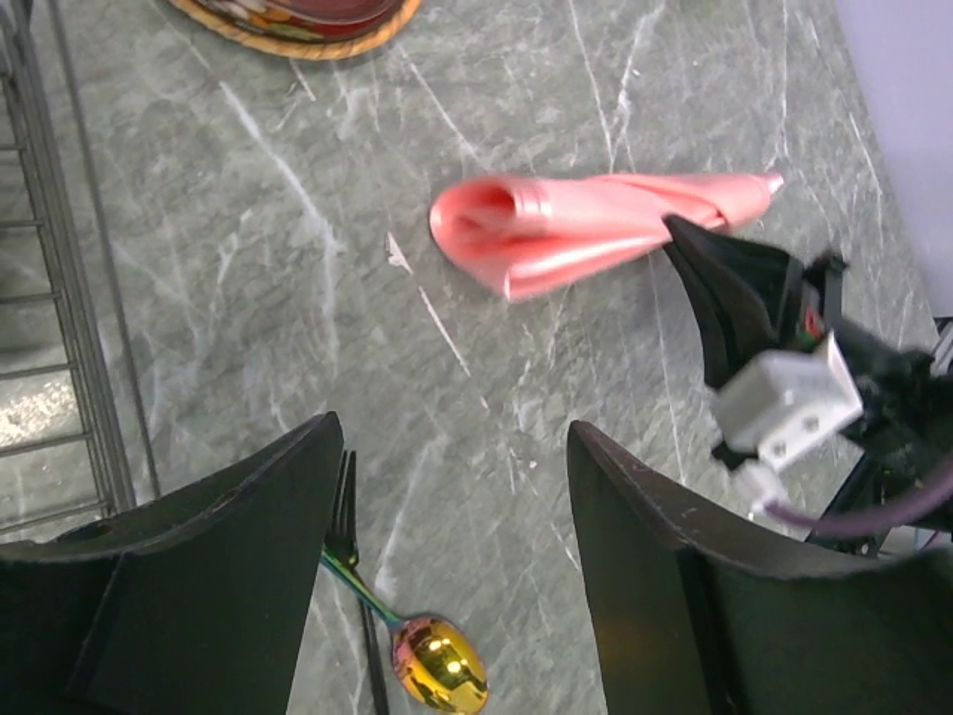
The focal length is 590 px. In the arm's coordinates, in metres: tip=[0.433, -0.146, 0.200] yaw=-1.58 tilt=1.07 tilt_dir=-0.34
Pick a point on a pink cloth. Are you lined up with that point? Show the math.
Pink cloth: at (527, 237)
Spot straight below the gripper: (287, 423)
Gap right in the picture ≈ 0.114 m
Gap up in the picture ≈ 0.105 m
Picture right, in the arm's axes = (cos(yaw), sin(yaw)) = (cos(-1.58), sin(-1.58)) = (-0.009, -1.000)
Picture up, in the arm's axes = (-sin(yaw), cos(yaw)) = (1.000, -0.009)
Move = gap right · picture right + gap up · picture up = 0.114 · (-0.009, -1.000) + 0.105 · (1.000, -0.009) = (0.104, -0.115) m
Goal = tip + move = (0.433, -0.146) + (0.104, -0.115) = (0.537, -0.261) m
Distance to move = √(0.104² + (-0.115)²) = 0.155 m
Lined up (within 0.02 m)? 0.155 ≥ 0.02, so no
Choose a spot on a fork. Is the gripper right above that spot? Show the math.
Fork: at (343, 532)
Spot straight below the gripper: (287, 423)
Gap right in the picture ≈ 0.033 m
Gap up in the picture ≈ -0.060 m
Picture right, in the arm's axes = (cos(yaw), sin(yaw)) = (cos(-1.58), sin(-1.58)) = (-0.009, -1.000)
Picture up, in the arm's axes = (-sin(yaw), cos(yaw)) = (1.000, -0.009)
Move = gap right · picture right + gap up · picture up = 0.033 · (-0.009, -1.000) + (-0.060) · (1.000, -0.009) = (-0.060, -0.032) m
Goal = tip + move = (0.433, -0.146) + (-0.060, -0.032) = (0.373, -0.178) m
Distance to move = √((-0.060)² + (-0.032)²) = 0.068 m
Lined up (within 0.02 m)? 0.068 ≥ 0.02, so no
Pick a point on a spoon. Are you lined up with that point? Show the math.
Spoon: at (438, 669)
Spot straight below the gripper: (287, 423)
Gap right in the picture ≈ 0.083 m
Gap up in the picture ≈ -0.135 m
Picture right, in the arm's axes = (cos(yaw), sin(yaw)) = (cos(-1.58), sin(-1.58)) = (-0.009, -1.000)
Picture up, in the arm's axes = (-sin(yaw), cos(yaw)) = (1.000, -0.009)
Move = gap right · picture right + gap up · picture up = 0.083 · (-0.009, -1.000) + (-0.135) · (1.000, -0.009) = (-0.136, -0.082) m
Goal = tip + move = (0.433, -0.146) + (-0.136, -0.082) = (0.297, -0.228) m
Distance to move = √((-0.136)² + (-0.082)²) = 0.159 m
Lined up (within 0.02 m)? 0.159 ≥ 0.02, so no
